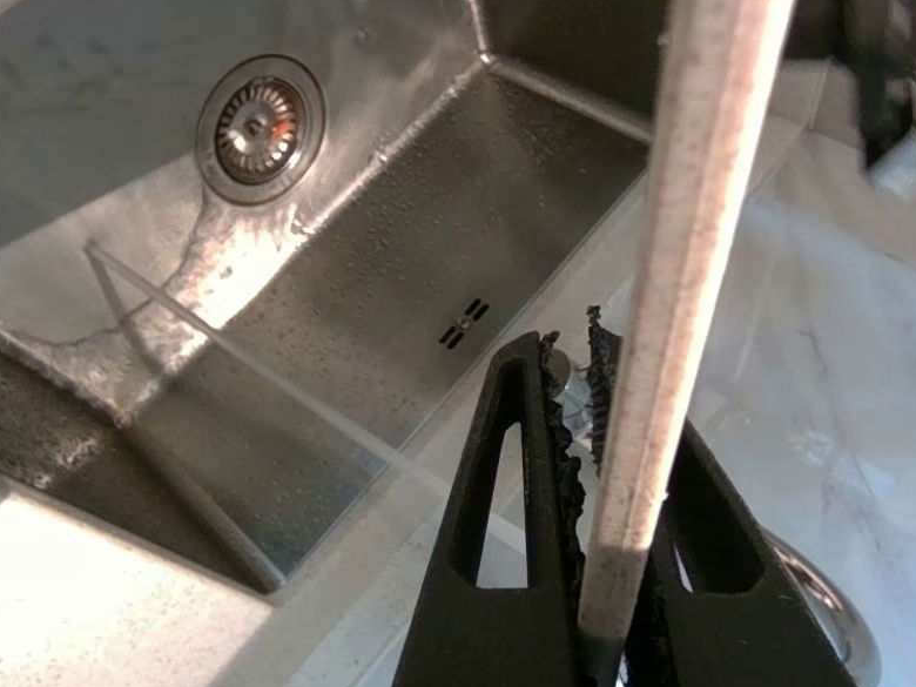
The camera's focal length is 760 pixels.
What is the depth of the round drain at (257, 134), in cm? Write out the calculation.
True size ≈ 11.2 cm
Endpoints: (226, 197), (294, 62)
Size in the image = sqrt((294 - 226)^2 + (197 - 62)^2) = 151 px
Depth = focal length * true size / size in the image = 760 * 11.2 / 151 = 56.4 cm
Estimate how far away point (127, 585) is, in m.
0.384
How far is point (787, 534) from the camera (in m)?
0.601
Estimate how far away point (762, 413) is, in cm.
64.7
